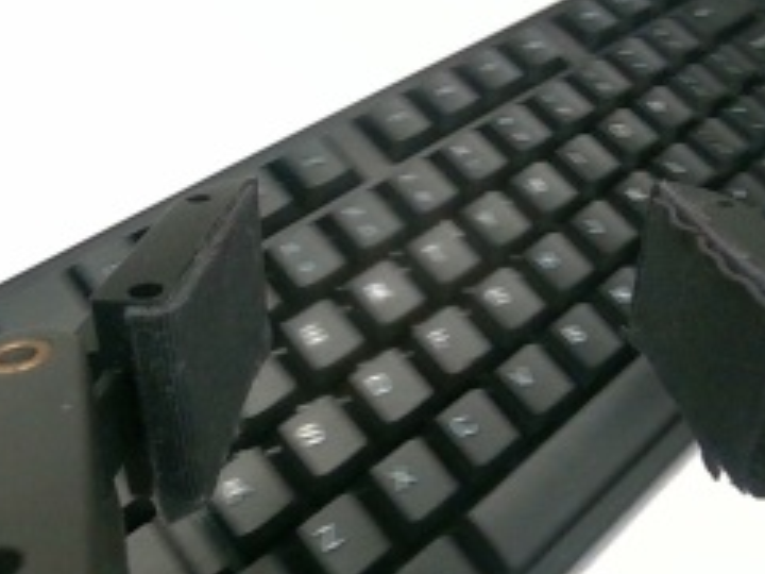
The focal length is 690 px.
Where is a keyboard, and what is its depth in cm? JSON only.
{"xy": [463, 432], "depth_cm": 15.2}
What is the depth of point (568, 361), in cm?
16.7
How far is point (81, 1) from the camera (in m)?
0.229
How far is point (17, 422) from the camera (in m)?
0.066
